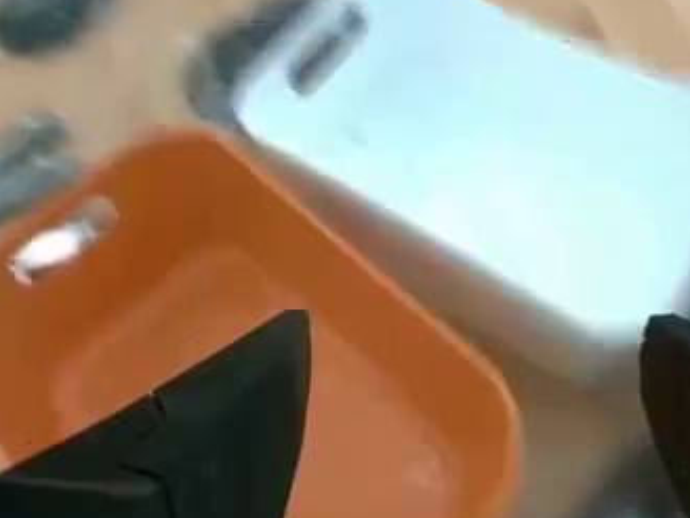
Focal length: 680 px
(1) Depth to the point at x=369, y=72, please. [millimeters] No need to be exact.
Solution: Roughly 349 mm.
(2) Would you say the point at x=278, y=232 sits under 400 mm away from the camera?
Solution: Yes.
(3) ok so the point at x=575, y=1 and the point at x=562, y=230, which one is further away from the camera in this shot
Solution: The farther one is the point at x=575, y=1.
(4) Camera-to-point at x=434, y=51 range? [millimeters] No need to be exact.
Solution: That's 358 mm.
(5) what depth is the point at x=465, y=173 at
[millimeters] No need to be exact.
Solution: Its depth is about 340 mm.
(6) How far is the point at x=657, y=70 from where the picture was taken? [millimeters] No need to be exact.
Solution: About 355 mm from the camera.
